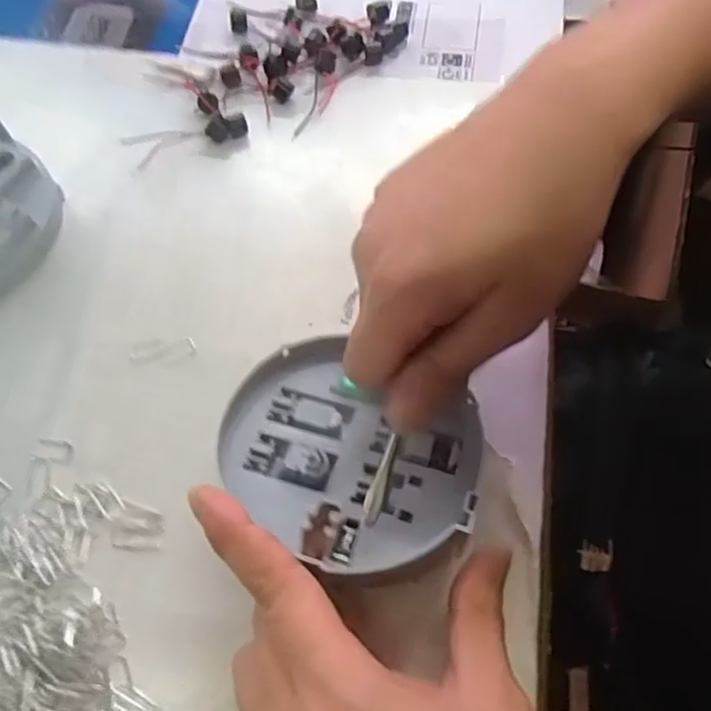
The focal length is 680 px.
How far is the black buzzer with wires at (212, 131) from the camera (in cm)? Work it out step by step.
Opposite edges: (124, 145), (244, 114)
Physical size ≈ 6.7 cm
Size in pixels = sqrt((244 - 124)^2 + (145 - 114)^2) = 124 px
Distance from the camera = focal length * physical size / size in pixels = 680 * 6.7 / 124 = 36.7 cm
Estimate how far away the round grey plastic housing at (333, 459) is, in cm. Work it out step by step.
Opposite edges: (217, 456), (481, 456)
Physical size ≈ 10.7 cm
Size in pixels = 481 - 217 = 264 px
Distance from the camera = focal length * physical size / size in pixels = 680 * 10.7 / 264 = 27.6 cm
